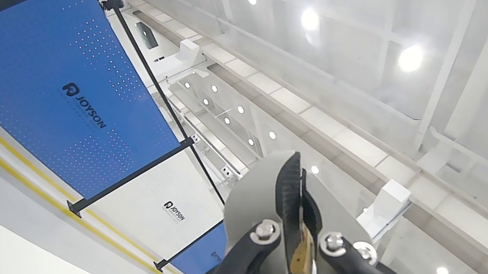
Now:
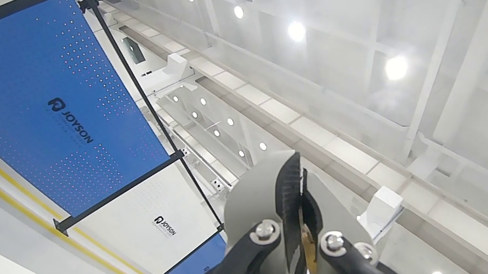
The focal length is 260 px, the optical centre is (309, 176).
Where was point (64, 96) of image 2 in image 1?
[79, 81]
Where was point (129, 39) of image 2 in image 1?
[143, 24]
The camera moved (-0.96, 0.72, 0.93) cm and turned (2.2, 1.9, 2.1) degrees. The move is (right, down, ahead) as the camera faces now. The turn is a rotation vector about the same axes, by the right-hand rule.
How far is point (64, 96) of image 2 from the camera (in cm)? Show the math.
Match in image 1: (79, 81)
Lens distortion: too large to triangulate
Depth by eye ≈ 134.5 cm
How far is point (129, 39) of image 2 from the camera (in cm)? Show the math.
Match in image 1: (143, 24)
Lens distortion: too large to triangulate
Depth by eye ≈ 744.8 cm
